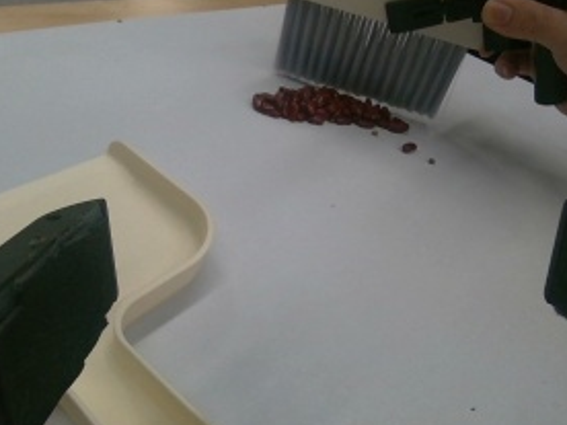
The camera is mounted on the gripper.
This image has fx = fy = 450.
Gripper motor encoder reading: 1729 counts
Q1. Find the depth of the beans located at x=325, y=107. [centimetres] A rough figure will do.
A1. 36 cm

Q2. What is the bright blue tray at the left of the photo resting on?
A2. The tray is cream rather than bright blue, and it rests on a pale, flat surface.

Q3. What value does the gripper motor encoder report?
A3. The gripper motor encoder reports 1729 counts.

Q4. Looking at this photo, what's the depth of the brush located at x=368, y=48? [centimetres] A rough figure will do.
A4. 37 cm

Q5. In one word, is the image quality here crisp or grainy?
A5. Grainy

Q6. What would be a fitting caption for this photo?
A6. A brush sweeps a pile of dark red beans across a pale surface near a cream tray.

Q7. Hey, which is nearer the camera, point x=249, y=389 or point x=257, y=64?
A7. point x=249, y=389

